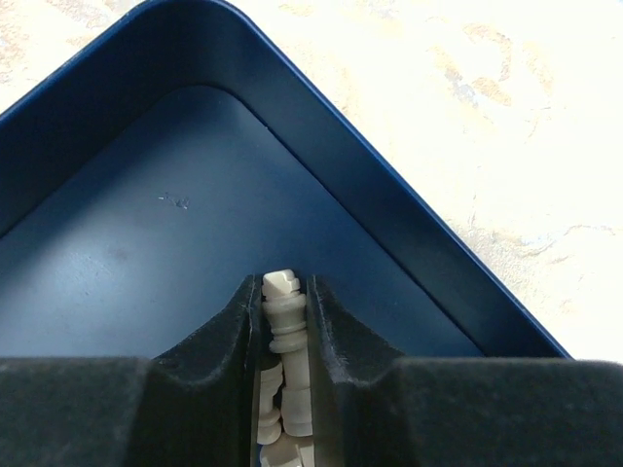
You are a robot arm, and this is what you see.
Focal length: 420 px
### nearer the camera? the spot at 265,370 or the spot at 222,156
the spot at 265,370

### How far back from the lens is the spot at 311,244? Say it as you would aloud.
six inches

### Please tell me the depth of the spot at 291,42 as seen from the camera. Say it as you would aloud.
seven inches

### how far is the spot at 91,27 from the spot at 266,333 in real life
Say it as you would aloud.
five inches

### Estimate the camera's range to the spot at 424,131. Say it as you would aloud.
seven inches

